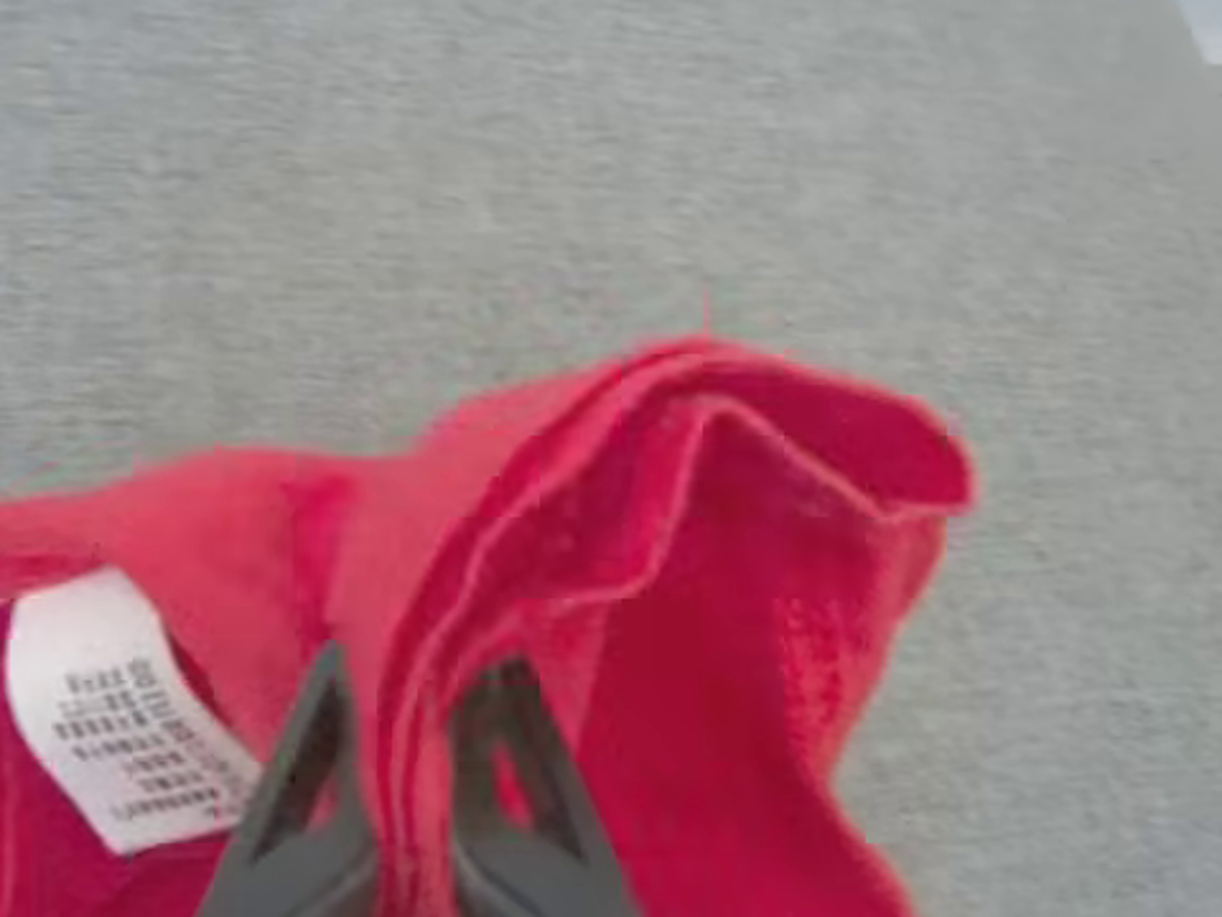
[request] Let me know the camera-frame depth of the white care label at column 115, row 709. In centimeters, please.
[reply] 12.5
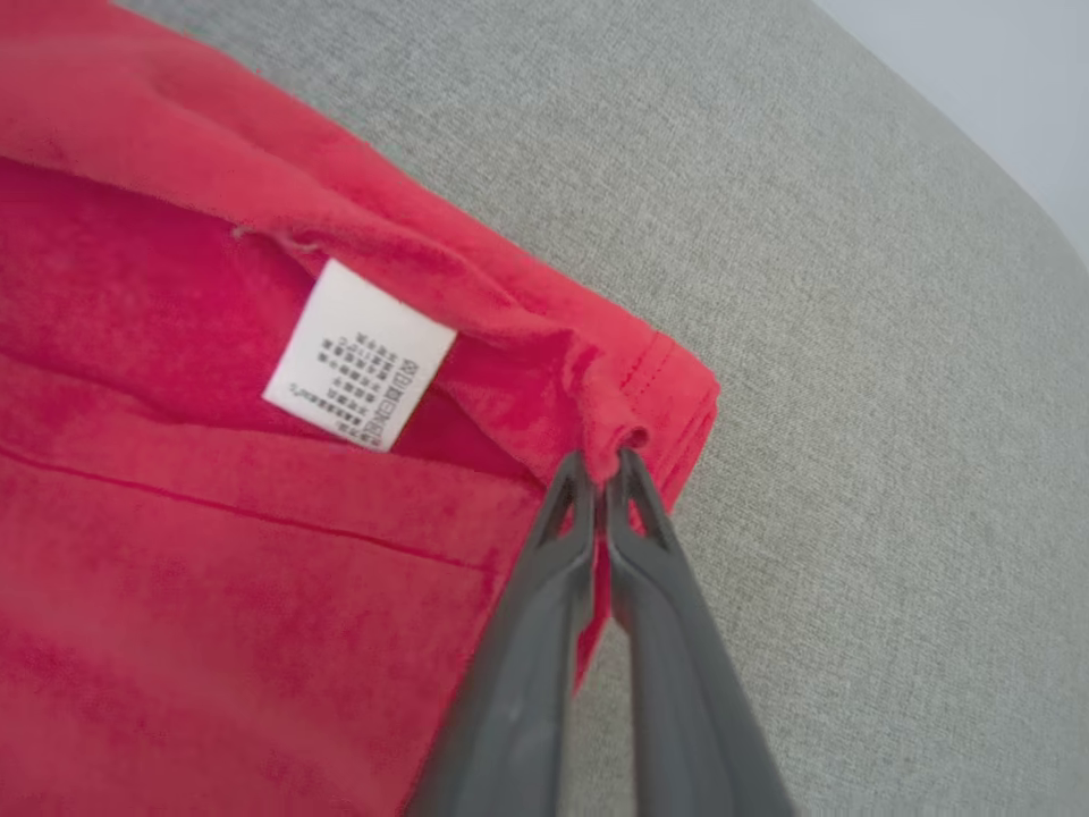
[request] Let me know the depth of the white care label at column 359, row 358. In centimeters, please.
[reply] 11.4
